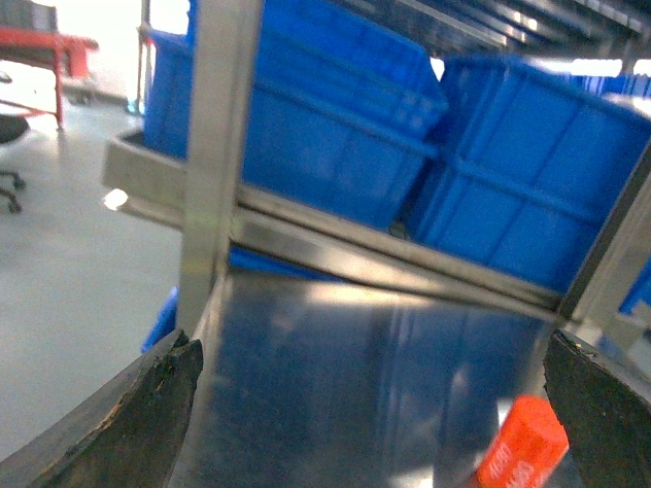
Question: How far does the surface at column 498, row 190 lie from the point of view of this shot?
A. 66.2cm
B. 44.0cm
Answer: A.

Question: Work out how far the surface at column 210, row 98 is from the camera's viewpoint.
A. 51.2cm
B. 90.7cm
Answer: A.

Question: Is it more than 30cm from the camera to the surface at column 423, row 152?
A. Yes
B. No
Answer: A.

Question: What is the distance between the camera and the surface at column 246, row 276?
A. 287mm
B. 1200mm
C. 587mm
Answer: C.

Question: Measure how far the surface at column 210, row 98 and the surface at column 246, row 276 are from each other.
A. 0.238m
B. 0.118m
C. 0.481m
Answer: A.

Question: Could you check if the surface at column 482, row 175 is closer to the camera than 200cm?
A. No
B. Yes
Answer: B.

